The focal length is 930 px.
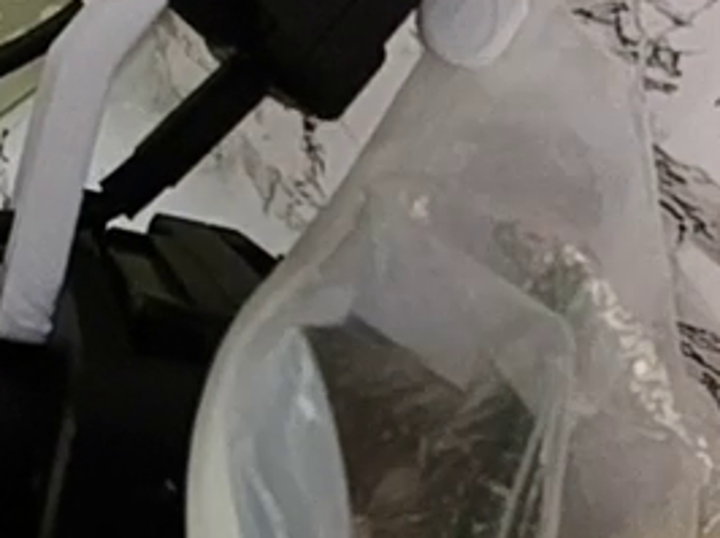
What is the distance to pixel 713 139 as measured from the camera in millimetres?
187

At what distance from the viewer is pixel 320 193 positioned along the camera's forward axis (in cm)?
23.1

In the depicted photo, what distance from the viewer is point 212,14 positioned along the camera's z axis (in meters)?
0.107

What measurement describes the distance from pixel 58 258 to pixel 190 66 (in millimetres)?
185

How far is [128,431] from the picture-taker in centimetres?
7.9

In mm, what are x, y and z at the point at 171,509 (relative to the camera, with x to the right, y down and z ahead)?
(-17, 22, 82)

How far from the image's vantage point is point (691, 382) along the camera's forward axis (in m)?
0.171

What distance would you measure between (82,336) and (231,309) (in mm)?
21

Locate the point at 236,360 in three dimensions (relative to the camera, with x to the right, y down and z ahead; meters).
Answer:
(-0.012, 0.009, 0.088)

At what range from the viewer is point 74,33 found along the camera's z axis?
0.300 ft

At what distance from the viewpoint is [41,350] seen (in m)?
0.101

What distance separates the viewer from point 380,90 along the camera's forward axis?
234mm

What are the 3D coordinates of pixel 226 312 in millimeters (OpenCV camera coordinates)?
(-14, 5, 98)

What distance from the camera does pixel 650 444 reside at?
169mm

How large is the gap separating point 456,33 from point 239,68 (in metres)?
0.033
